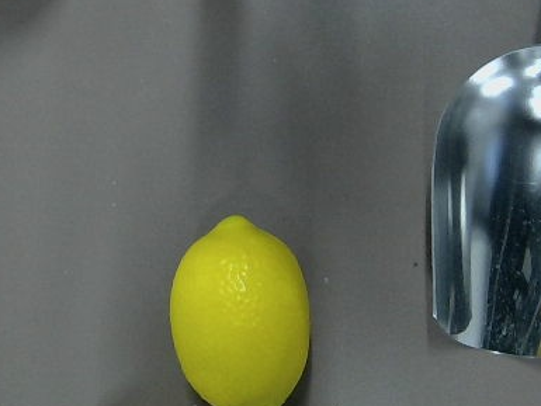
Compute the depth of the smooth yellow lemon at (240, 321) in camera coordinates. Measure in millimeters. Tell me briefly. 275 millimetres.
